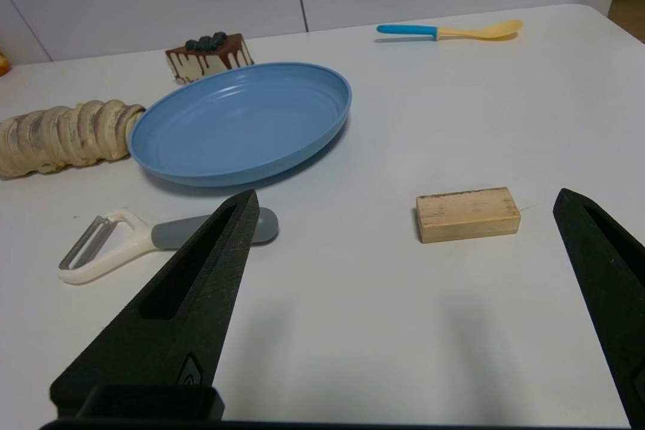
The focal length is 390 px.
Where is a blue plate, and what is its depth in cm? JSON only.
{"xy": [247, 121], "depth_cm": 37.9}
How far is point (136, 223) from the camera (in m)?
0.280
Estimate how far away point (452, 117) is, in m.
0.355
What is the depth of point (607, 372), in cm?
17.7
